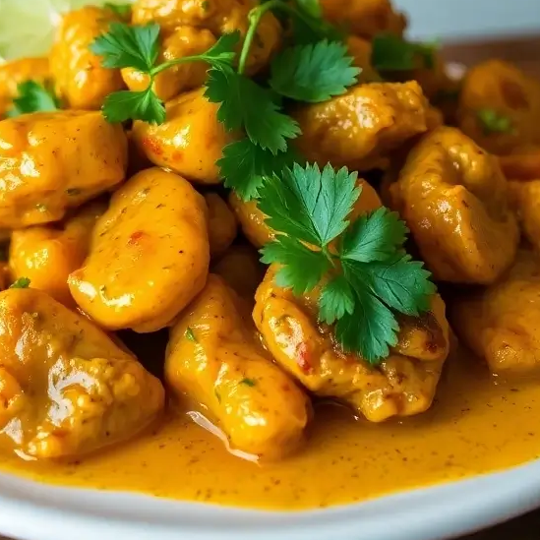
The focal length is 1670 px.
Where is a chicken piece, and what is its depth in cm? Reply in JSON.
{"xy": [46, 381], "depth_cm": 41.3}
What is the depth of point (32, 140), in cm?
43.5
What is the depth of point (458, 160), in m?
0.447
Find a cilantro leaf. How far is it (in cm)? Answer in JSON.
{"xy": [341, 257], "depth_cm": 41.7}
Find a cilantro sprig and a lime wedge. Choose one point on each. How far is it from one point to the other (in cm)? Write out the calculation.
Cilantro sprig: pixel (235, 90), depth: about 43.2 cm
Lime wedge: pixel (46, 1), depth: about 52.7 cm
Gap across the image: about 6.5 cm
Depth gap = 52.7 - 43.2 = 9.5 cm
Distance = sqrt(gap across the image^2 + depth gap^2) = sqrt(6.5^2 + 9.5^2) = 11.5 cm
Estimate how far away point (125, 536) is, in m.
0.379
